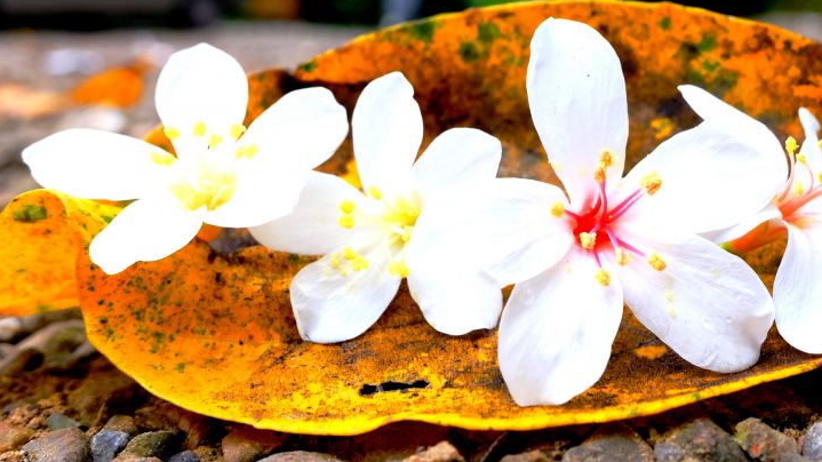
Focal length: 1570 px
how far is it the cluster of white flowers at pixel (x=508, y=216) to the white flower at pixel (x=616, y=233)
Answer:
1.7 centimetres.
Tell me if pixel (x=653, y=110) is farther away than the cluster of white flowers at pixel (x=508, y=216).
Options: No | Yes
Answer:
Yes
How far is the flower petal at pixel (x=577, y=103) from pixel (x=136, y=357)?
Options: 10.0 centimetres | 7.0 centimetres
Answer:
7.0 centimetres
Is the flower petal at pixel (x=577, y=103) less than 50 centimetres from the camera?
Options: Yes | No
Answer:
Yes
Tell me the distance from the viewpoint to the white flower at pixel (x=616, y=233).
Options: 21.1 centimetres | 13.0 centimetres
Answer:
21.1 centimetres
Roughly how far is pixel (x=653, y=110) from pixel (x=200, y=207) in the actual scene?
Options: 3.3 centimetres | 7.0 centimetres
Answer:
7.0 centimetres
